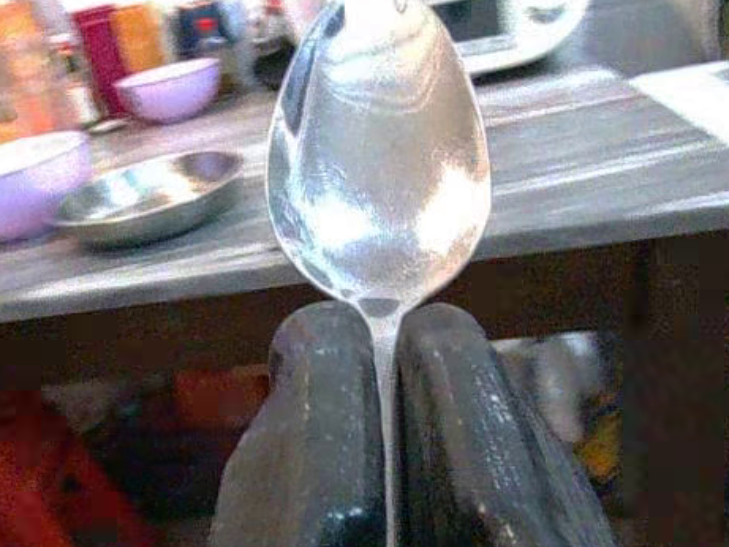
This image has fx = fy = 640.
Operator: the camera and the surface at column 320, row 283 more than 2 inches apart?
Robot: Yep
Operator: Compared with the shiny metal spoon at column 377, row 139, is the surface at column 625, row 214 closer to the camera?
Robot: Nope
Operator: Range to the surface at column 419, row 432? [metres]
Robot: Approximately 0.073 metres
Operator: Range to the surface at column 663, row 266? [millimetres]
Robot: Approximately 391 millimetres
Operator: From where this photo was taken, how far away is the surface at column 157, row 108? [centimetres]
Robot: Approximately 84.2 centimetres
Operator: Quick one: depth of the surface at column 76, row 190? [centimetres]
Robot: Approximately 52.0 centimetres
